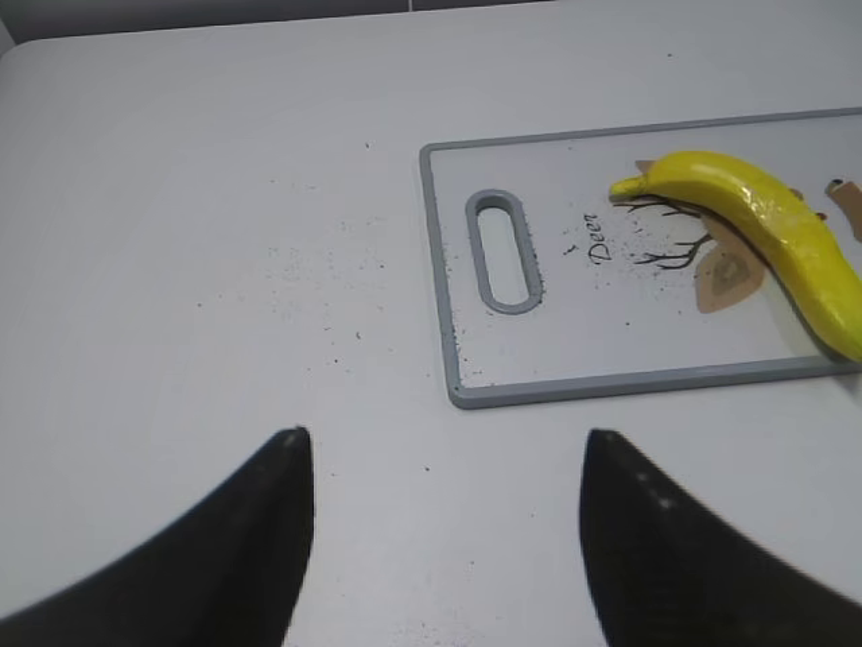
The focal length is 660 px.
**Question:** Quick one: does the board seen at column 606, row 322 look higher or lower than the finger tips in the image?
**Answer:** Higher.

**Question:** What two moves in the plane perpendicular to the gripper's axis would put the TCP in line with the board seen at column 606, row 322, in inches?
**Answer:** Right: 4 in and down: 3 in.

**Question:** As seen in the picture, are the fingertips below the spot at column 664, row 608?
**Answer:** No.

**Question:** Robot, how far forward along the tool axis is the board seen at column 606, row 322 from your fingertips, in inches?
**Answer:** 11 in.

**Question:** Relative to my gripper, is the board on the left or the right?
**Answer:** Right.

